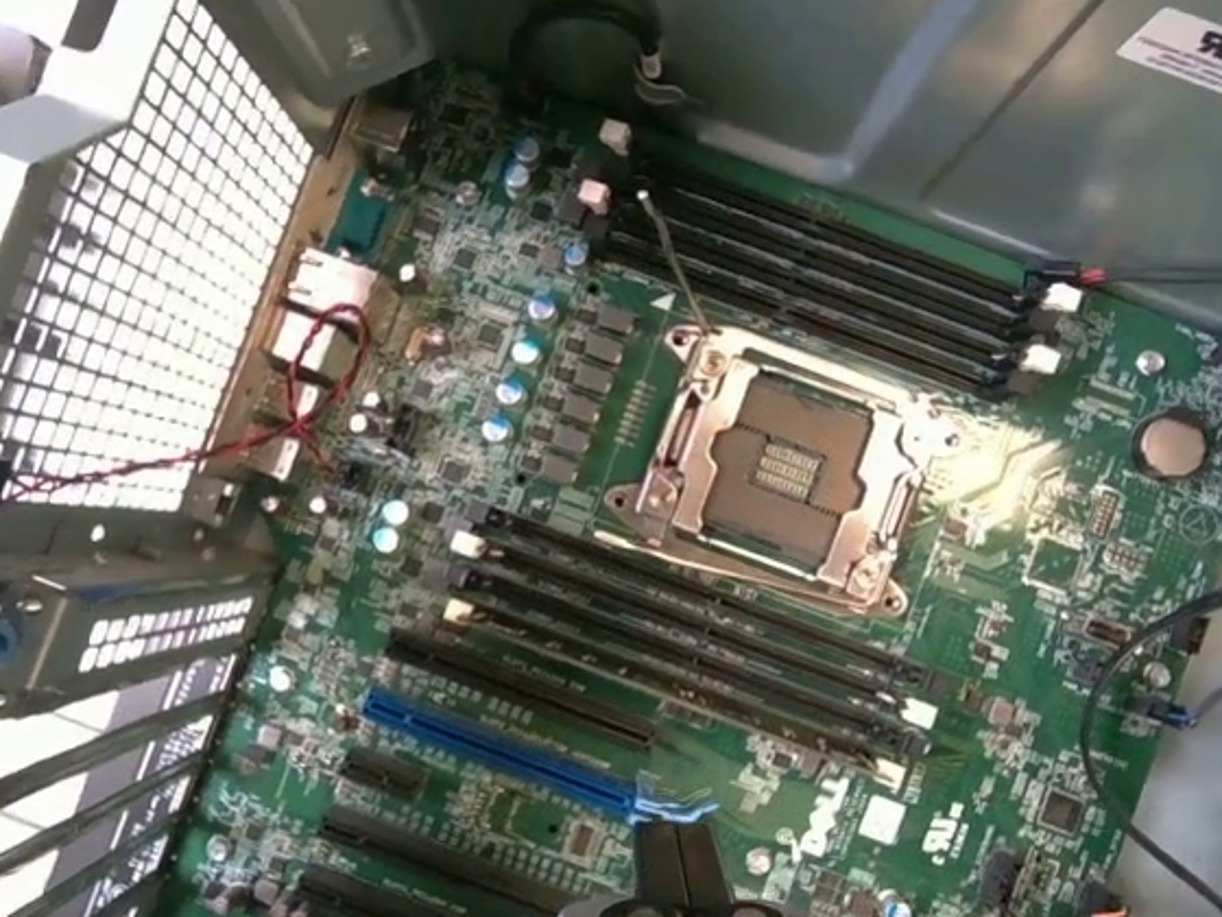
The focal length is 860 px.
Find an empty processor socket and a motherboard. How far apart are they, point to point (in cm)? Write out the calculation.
Empty processor socket: at (786, 450), depth ~ 27.9 cm
Motherboard: at (557, 418), depth ~ 28.1 cm
Offset in the image plane ~ 7.5 cm
Depth offset = 28.1 - 27.9 = 0.2 cm
Straight-line distance = sqrt(offset in the image plane**2 + depth offset**2) = sqrt(7.5**2 + 0.2**2) = 7.5 cm
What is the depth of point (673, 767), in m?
0.28
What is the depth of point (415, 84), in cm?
28.1
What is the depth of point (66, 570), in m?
0.18
